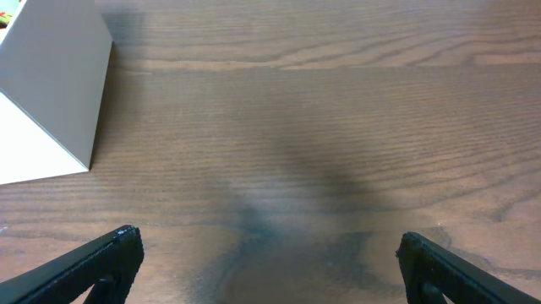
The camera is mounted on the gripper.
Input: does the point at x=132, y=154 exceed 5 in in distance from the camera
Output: yes
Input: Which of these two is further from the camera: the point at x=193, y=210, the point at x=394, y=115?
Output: the point at x=394, y=115
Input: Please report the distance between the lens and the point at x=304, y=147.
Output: 9.5 in
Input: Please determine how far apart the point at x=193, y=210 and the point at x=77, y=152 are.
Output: 4.0 in
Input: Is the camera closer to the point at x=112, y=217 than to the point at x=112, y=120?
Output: yes
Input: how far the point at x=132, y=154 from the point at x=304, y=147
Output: 5.8 in
